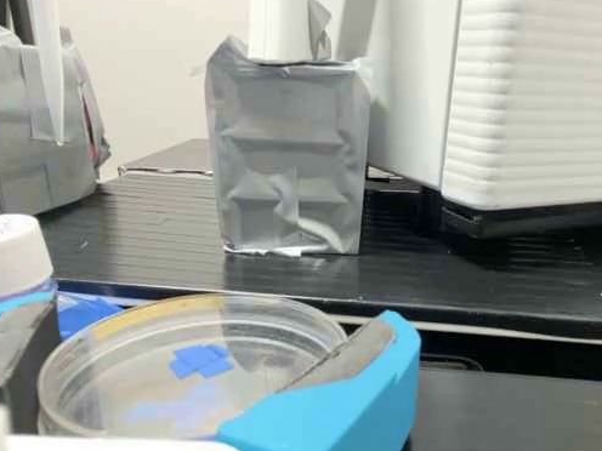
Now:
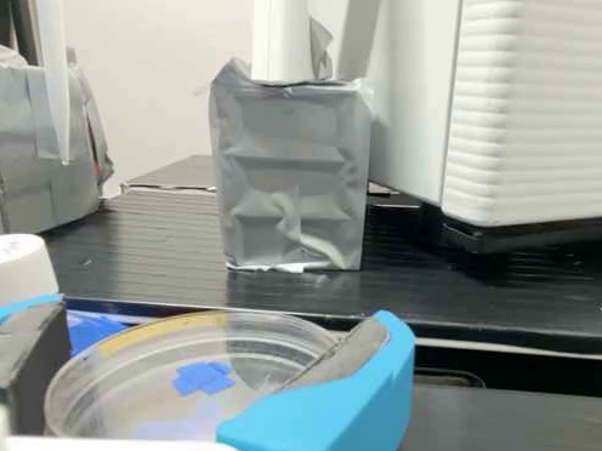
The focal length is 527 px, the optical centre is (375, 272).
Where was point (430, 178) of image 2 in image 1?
[429, 161]
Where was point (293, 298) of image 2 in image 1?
[291, 282]
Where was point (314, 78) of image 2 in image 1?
[313, 58]
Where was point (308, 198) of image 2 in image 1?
[306, 180]
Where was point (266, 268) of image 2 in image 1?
[264, 252]
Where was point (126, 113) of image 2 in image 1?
[124, 96]
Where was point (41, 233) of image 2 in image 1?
[37, 215]
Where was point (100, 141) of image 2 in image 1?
[96, 123]
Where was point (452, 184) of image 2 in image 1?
[451, 168]
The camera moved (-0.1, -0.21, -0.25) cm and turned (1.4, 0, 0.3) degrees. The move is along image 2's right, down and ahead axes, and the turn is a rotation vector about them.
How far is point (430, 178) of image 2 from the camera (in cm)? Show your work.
In image 1: (429, 161)
Lens distortion: small
Corrected for the turn = (429, 161) rotated by (-1.4, 0, -0.3) degrees = (428, 174)
Shift in y = 174 − 178 = -4 px, too small to triangulate
Depth ≈ 33.6 cm
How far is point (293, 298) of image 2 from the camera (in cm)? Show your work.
In image 1: (291, 282)
Lens distortion: small
Corrected for the turn = (291, 282) rotated by (-1.4, 0, -0.3) degrees = (291, 295)
Shift in y = 295 − 298 = -3 px, too small to triangulate
Depth ≈ 29.7 cm
